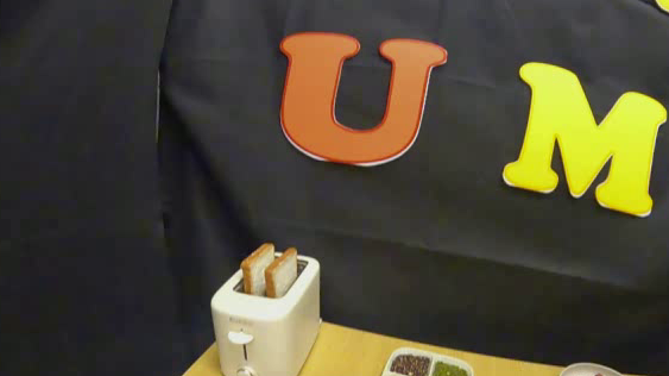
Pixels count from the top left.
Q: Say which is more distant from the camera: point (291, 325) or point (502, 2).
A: point (502, 2)
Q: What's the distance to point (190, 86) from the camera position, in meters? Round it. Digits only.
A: 0.75
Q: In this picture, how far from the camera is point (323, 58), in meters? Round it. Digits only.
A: 0.73
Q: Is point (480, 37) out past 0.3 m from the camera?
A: Yes
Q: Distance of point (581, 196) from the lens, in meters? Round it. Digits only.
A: 0.62
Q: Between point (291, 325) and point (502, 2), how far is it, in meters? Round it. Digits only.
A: 0.76
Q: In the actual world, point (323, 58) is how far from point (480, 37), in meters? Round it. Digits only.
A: 0.30
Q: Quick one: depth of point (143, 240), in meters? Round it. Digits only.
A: 0.75
